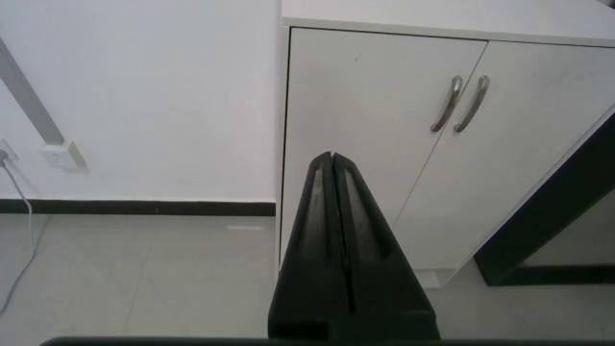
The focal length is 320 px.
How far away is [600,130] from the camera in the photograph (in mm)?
695

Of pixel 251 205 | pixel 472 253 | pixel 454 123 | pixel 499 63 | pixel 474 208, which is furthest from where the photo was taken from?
pixel 251 205

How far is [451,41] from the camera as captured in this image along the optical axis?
412 mm

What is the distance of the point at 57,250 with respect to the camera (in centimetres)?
102.1

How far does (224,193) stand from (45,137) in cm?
51.7

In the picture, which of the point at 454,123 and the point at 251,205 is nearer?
the point at 454,123

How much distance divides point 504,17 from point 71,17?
0.809m

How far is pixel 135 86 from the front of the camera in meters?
0.771

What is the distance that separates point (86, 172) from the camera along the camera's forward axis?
38.44 inches

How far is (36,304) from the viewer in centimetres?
91.5

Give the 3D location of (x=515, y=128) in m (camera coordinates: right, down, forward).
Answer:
(0.365, -0.084, 0.539)

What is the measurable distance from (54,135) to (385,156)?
2.912 feet

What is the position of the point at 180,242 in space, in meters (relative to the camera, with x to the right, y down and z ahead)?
(-0.434, 0.228, 1.079)

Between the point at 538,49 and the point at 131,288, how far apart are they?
1148 mm

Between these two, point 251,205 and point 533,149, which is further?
point 251,205

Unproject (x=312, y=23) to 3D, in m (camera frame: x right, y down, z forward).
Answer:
(0.008, -0.184, 0.375)

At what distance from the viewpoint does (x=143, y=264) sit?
40.03 inches

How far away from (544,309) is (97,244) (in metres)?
1.538

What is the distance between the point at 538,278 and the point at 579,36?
3.157ft

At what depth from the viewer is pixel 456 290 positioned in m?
1.070

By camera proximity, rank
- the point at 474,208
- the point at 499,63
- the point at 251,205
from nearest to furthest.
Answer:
1. the point at 499,63
2. the point at 474,208
3. the point at 251,205

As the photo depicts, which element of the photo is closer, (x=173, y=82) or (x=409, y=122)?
(x=409, y=122)

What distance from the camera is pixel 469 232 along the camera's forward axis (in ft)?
2.611
